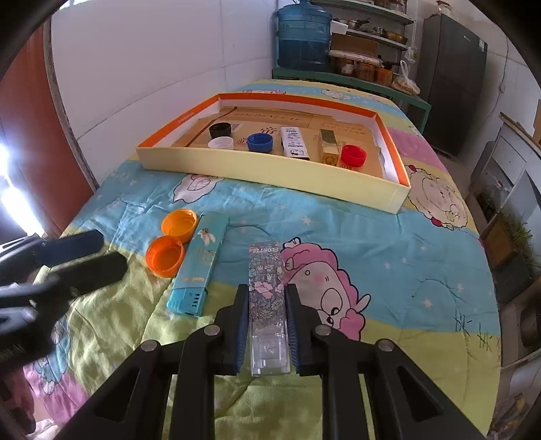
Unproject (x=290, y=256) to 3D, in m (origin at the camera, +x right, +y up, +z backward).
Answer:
(0.016, -0.014, -0.145)

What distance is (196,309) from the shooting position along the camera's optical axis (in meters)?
0.12

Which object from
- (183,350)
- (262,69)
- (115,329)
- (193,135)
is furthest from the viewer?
(262,69)

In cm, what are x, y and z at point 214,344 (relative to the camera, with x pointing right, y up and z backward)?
(-2.1, -4.3, -7.3)

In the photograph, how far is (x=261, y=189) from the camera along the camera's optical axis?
0.19 metres

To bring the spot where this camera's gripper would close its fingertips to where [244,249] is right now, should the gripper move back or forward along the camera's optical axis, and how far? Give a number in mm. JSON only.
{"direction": "forward", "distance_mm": 22}

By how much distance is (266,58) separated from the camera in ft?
2.17

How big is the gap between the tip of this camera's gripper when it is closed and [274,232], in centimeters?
5.1

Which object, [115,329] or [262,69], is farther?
[262,69]

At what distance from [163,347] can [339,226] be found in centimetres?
14.7

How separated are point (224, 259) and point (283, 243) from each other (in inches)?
1.75

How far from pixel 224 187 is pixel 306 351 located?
0.16 m

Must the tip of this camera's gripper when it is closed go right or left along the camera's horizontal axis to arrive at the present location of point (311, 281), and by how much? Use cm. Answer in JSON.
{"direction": "right", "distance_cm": 2.7}

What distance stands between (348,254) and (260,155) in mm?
108

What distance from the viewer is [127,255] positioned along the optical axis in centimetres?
14.6

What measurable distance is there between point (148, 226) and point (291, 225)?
0.12 metres

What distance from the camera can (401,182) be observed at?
167 mm

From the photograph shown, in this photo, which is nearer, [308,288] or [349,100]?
[308,288]

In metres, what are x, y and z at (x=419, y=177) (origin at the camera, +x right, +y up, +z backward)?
(0.202, 0.079, -0.217)

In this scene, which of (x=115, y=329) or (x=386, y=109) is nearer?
(x=115, y=329)

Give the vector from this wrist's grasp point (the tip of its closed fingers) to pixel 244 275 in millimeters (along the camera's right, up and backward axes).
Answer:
(-17, 10, -9)

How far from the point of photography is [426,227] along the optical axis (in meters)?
0.16

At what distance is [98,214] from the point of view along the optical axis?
178 millimetres

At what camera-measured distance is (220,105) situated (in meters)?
0.35

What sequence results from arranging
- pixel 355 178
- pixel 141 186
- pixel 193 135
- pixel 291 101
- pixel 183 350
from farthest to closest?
pixel 291 101
pixel 193 135
pixel 141 186
pixel 355 178
pixel 183 350

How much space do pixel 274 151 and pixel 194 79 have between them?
0.31m

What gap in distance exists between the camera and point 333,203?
17.7 centimetres
